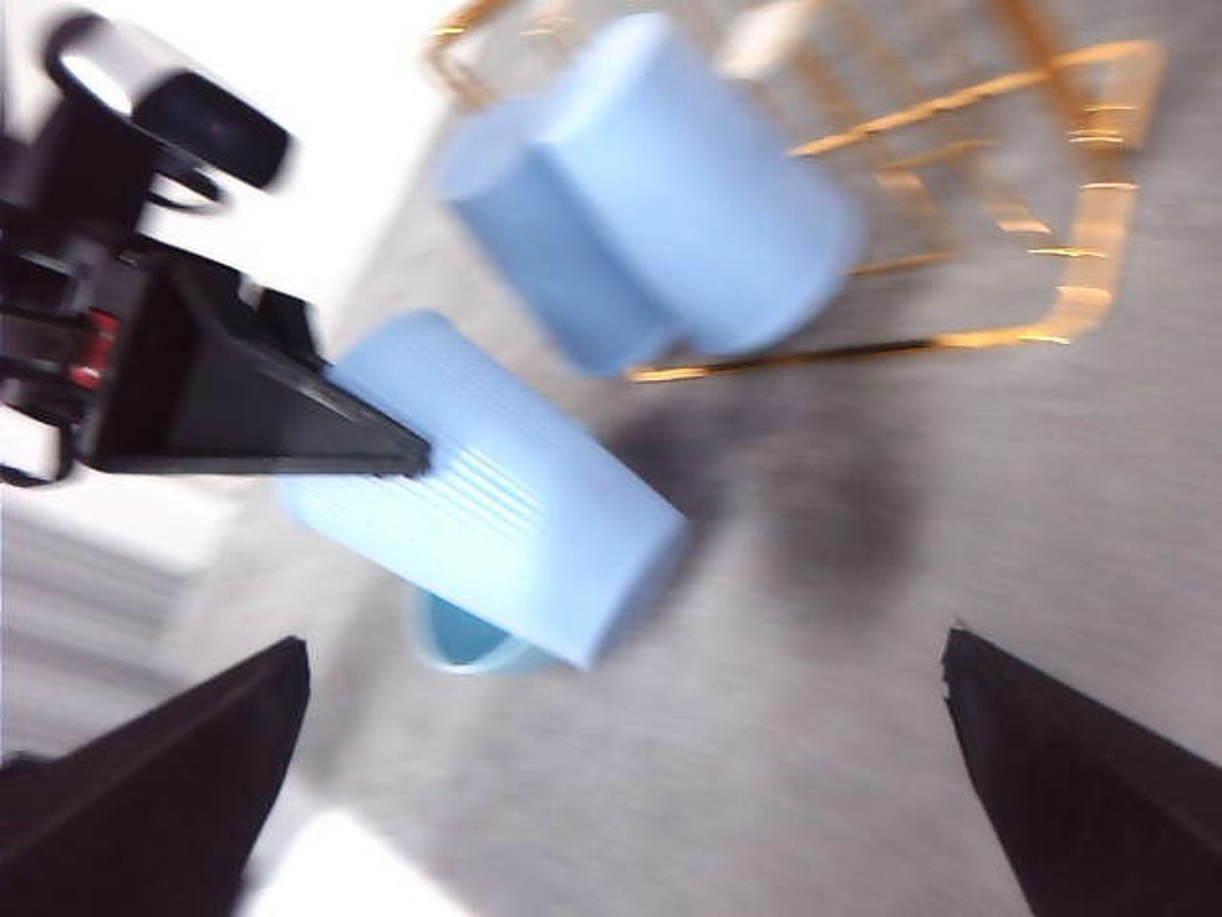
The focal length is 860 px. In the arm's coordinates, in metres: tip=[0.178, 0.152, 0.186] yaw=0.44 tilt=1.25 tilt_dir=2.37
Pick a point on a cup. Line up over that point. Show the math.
Cup: pixel (497, 516)
Spot straight below the gripper: (1122, 890)
Gap right in the picture ≈ -0.085 m
Gap up in the picture ≈ 0.089 m
Picture right, in the arm's axes = (cos(yaw), sin(yaw)) = (cos(0.44), sin(0.44)) = (0.905, 0.426)
Picture up, in the arm's axes = (-sin(yaw), cos(yaw)) = (-0.426, 0.905)
Move = gap right * picture right + gap up * picture up = -0.085 * (0.905, 0.426) + 0.089 * (-0.426, 0.905) = (-0.115, 0.044) m
Goal = tip + move = (0.178, 0.152) + (-0.115, 0.044) = (0.063, 0.196) m
Distance to move = sqrt((-0.115)^2 + 0.044^2) = 0.123 m
Lined up before moving (within 0.02 m)? 0.123 >= 0.02, so no
